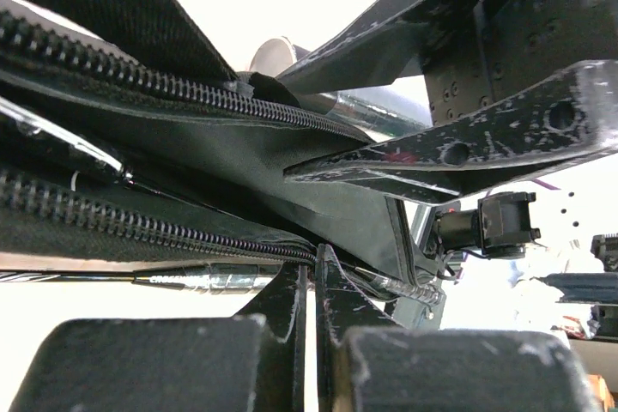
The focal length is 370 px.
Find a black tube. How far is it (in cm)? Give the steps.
Position in the image: (608, 289)
Edges: (591, 273), (591, 304)
Size in pixels = 304 - 273 = 31 px
True size ≈ 6.8 cm
Depth = focal length × true size / size in pixels = 370 × 6.8 / 31 = 81.2 cm
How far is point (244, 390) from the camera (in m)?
0.030
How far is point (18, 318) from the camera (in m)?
0.205
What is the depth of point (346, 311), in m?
0.082
